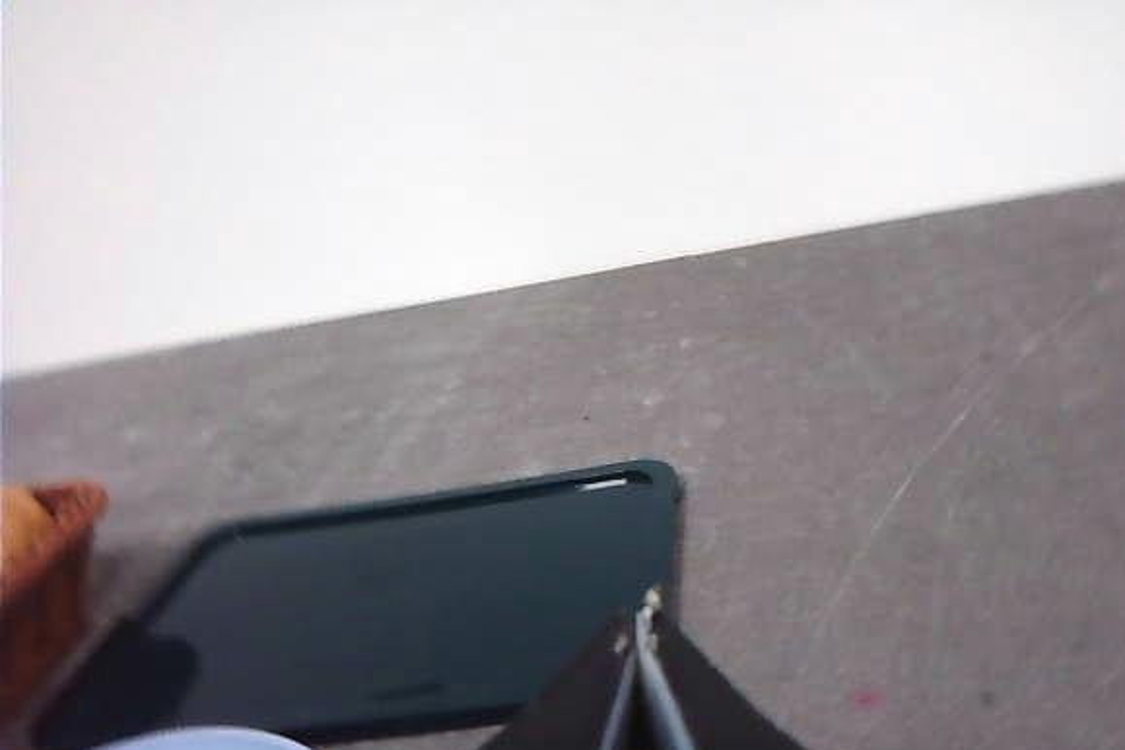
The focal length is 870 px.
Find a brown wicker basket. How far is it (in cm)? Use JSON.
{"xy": [45, 587], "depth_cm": 38.6}
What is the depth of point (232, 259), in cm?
79.9
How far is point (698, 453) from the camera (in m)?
0.454
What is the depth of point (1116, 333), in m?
0.470
